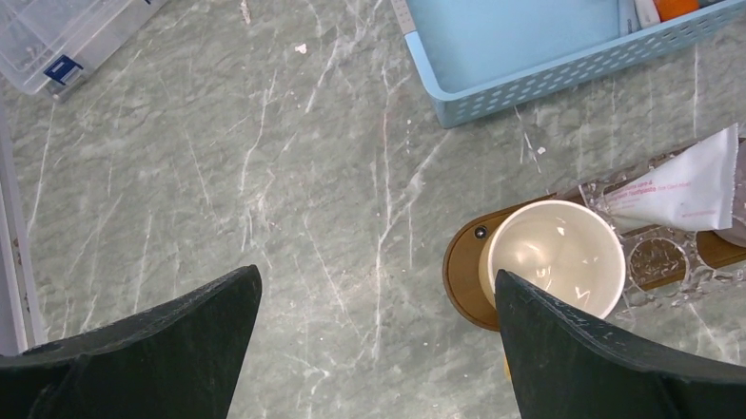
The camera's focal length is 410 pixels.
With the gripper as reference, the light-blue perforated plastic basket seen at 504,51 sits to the right.
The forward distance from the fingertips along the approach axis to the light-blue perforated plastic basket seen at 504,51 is 12.1 in.
